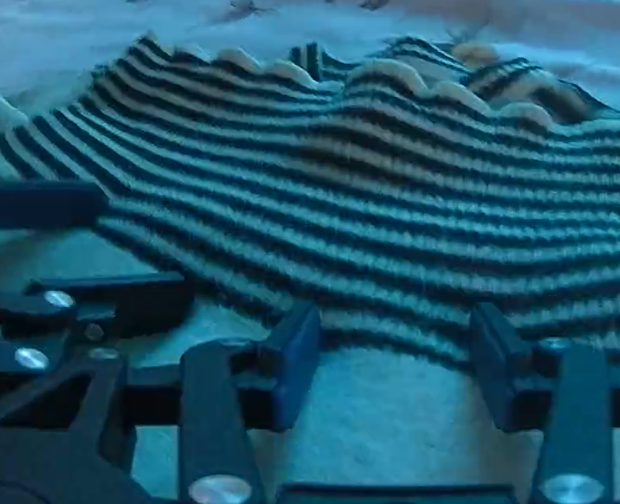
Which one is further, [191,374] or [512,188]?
[512,188]

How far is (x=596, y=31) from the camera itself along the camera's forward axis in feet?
0.978

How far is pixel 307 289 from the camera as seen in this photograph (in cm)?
18.2

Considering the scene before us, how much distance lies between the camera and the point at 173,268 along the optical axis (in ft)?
0.650

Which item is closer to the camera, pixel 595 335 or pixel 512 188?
pixel 595 335

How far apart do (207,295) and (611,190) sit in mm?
148

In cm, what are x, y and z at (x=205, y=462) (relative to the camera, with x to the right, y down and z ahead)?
(-1.3, 2.6, 7.0)

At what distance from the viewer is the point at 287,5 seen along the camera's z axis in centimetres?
39.0

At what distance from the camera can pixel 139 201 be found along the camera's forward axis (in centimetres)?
23.1

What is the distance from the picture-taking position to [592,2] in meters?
0.311

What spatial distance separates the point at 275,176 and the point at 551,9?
0.701 feet

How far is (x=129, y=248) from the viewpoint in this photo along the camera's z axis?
0.684 ft

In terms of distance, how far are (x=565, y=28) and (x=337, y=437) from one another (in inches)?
10.86

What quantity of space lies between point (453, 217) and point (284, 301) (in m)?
0.066

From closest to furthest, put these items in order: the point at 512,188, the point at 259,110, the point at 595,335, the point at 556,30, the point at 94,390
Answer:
the point at 94,390, the point at 595,335, the point at 512,188, the point at 259,110, the point at 556,30

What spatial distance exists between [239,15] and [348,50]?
0.106 meters

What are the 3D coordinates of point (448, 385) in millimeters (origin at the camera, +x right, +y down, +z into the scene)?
(36, 36, 151)

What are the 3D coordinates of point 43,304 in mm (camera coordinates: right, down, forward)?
(-70, 15, 146)

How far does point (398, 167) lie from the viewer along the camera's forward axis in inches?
8.78

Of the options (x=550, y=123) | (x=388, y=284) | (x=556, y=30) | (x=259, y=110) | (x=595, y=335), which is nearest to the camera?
(x=595, y=335)

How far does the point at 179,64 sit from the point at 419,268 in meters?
0.196

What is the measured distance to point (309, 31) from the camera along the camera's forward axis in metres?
0.356

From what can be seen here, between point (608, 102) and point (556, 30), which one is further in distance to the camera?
point (556, 30)
